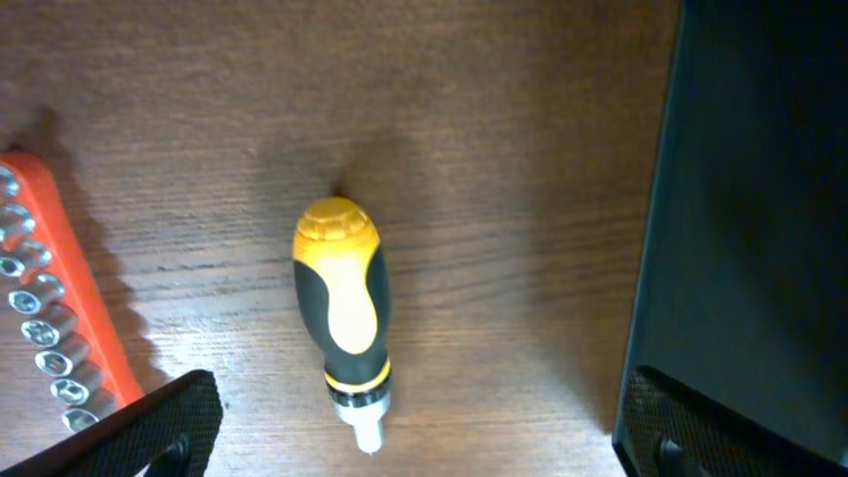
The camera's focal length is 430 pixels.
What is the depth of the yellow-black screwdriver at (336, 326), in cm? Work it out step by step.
True size ≈ 2.5 cm
Edge pixels: (309, 330), (388, 321)
Apparent size = √((388 - 309)² + (330 - 321)²) = 80 px
Distance from the camera = focal length · true size / apparent size = 430 · 2.5 / 80 = 13.4 cm
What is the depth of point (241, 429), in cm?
19.0
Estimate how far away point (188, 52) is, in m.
0.128
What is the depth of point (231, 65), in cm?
13.0
